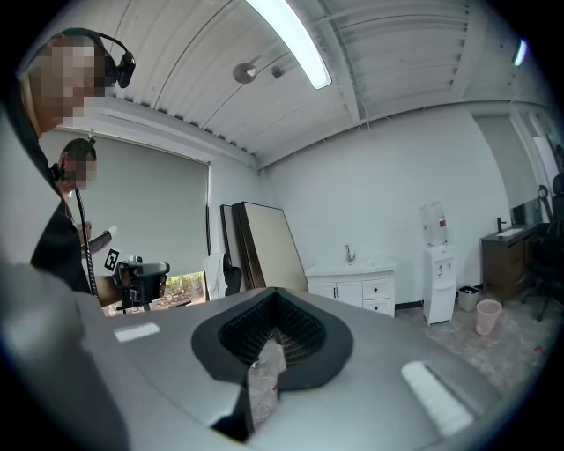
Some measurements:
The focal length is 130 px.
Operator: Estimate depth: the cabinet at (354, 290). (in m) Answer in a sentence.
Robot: In this image, the depth of the cabinet at (354, 290) is roughly 1.279 meters.
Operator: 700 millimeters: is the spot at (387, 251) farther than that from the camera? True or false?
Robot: true
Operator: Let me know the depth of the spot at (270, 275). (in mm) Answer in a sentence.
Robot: Measured from the camera, the spot at (270, 275) is 1529 millimeters away.
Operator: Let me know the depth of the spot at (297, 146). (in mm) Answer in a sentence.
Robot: Measured from the camera, the spot at (297, 146) is 2146 millimeters away.
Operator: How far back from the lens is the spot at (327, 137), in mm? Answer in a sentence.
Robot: The depth of the spot at (327, 137) is 2030 millimeters.
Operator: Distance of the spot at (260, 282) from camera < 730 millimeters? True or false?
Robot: false
